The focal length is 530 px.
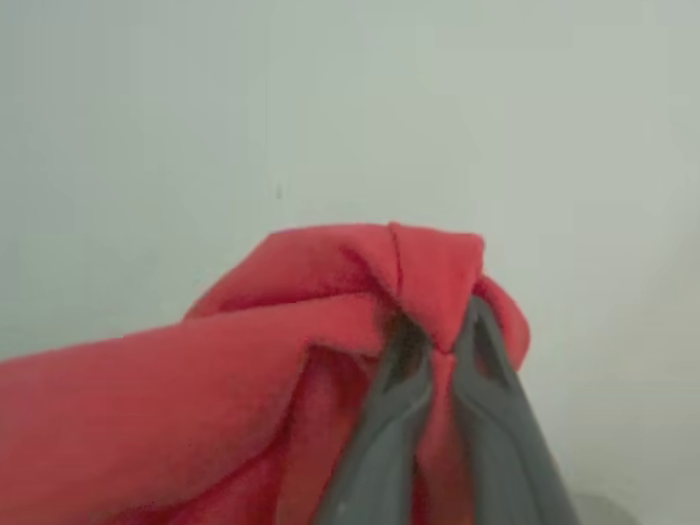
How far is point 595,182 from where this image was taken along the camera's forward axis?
0.540 m

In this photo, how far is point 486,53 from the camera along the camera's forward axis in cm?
47.0

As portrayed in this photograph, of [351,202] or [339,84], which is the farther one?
[351,202]

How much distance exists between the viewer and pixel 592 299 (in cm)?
60.7

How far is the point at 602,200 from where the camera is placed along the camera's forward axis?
552mm

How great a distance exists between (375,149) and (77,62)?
24.4 centimetres

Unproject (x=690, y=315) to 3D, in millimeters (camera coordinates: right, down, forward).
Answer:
(461, 70, 641)

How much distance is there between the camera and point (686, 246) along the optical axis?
59.1 centimetres

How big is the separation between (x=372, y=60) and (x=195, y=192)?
197mm

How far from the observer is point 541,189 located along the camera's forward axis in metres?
0.538

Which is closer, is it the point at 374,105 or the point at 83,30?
the point at 83,30

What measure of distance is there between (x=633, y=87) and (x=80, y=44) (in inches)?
19.13

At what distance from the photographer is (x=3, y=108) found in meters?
0.443

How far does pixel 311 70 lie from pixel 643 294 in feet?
1.549

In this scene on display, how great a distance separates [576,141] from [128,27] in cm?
40.9

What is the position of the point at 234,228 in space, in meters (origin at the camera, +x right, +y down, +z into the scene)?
(-0.108, -0.031, 0.525)

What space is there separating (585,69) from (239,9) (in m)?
0.313

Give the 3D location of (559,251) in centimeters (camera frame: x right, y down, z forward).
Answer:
(24.2, -1.4, 57.7)

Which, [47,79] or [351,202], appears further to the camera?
[351,202]

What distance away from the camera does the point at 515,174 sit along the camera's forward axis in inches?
20.74

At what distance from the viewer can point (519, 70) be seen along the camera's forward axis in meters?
0.479
